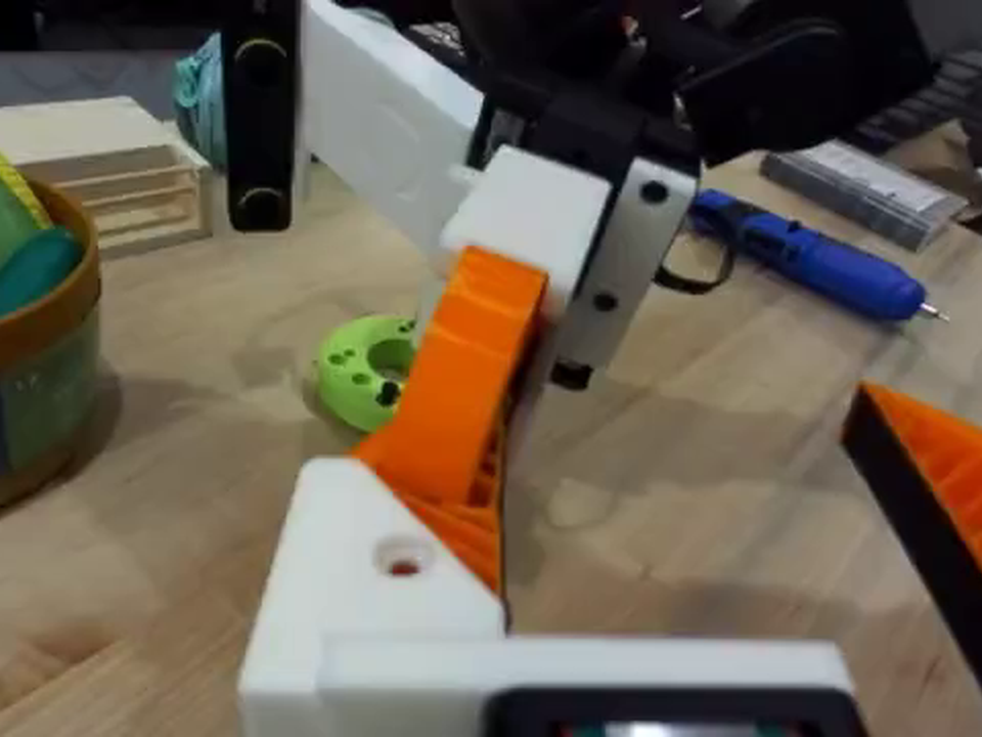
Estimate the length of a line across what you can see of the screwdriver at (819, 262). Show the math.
Real size ≈ 4.1 cm
Edges: (809, 287), (829, 240)
Size in the image = √((829 − 809)² + (287 − 240)²) = 51 px
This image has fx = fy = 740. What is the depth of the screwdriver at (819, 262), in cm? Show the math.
Depth = focal length × real size / size in the image = 740 × 4.1 / 51 = 59.5 cm
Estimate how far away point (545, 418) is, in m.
0.428
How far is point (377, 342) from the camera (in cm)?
41.7
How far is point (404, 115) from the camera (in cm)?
24.3
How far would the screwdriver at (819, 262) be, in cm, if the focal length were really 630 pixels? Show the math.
Depth = focal length × real size / size in the image = 630 × 4.1 / 51 = 50.6 cm
